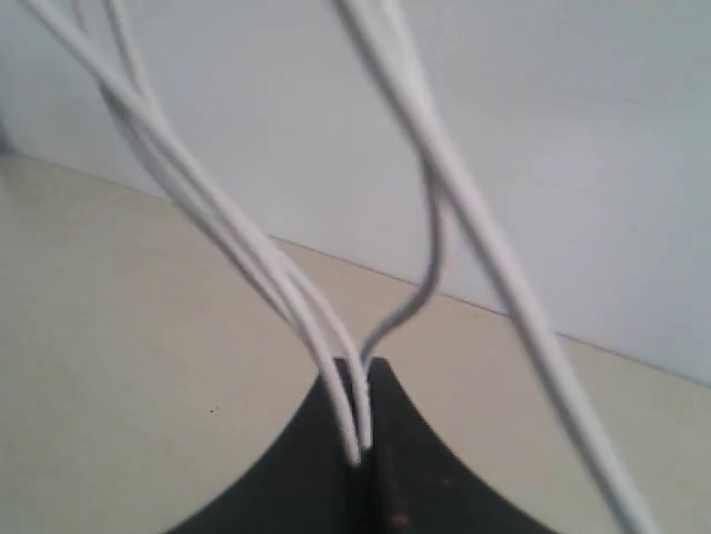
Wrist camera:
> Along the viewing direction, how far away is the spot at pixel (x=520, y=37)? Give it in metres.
0.382 m
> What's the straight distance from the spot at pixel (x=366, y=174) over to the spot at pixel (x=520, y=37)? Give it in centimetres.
20.0 cm
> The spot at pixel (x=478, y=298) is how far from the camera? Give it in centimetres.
53.4 cm
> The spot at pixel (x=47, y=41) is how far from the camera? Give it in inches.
30.2 in
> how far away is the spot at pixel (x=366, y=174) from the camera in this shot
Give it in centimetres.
53.7 cm
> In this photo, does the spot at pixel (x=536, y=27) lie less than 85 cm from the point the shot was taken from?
Yes
